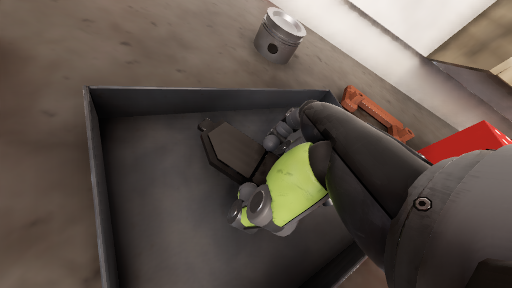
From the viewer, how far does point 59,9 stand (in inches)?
8.45

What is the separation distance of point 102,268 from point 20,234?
0.231 ft

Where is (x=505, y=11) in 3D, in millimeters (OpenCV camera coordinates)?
(491, -261, 375)

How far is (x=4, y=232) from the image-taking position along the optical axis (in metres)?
0.113

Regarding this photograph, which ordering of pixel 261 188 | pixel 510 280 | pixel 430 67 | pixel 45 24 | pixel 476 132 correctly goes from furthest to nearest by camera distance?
pixel 430 67 → pixel 476 132 → pixel 45 24 → pixel 261 188 → pixel 510 280

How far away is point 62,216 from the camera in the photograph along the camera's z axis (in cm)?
12.7

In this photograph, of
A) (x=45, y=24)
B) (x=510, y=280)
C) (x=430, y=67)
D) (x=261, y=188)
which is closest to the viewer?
(x=510, y=280)

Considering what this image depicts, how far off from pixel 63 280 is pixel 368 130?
18.7 cm

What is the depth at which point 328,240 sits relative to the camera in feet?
0.659

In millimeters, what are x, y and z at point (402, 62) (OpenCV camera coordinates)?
(422, -235, 548)

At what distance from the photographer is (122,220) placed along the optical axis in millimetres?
137

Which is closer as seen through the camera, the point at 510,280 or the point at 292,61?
the point at 510,280

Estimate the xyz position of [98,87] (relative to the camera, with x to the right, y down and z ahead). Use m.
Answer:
(-0.119, -0.043, 0.144)

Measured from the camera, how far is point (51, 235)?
12.1cm

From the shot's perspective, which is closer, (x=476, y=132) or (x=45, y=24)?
(x=45, y=24)

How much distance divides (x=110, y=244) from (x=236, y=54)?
0.975 feet

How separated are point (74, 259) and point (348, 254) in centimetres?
21.6

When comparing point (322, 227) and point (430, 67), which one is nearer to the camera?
point (322, 227)

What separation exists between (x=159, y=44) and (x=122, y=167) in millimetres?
181

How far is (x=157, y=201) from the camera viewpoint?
153 mm

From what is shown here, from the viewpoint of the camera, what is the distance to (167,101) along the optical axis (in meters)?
0.183

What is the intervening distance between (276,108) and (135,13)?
23.7 centimetres

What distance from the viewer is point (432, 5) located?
17.11 inches
